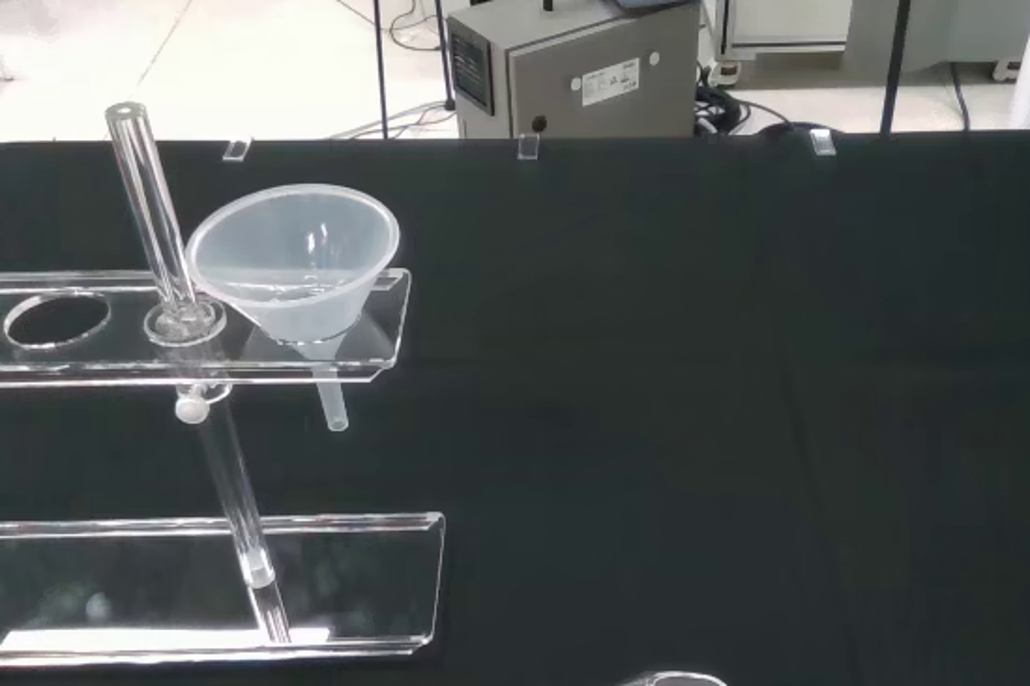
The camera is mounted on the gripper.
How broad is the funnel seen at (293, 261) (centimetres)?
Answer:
7.7 cm
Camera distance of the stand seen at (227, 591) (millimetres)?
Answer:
639 mm
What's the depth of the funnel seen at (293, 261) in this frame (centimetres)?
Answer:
52.4 cm
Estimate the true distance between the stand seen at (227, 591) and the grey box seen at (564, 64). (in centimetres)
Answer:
122.9 cm
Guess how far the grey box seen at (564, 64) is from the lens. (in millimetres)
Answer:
1698 mm
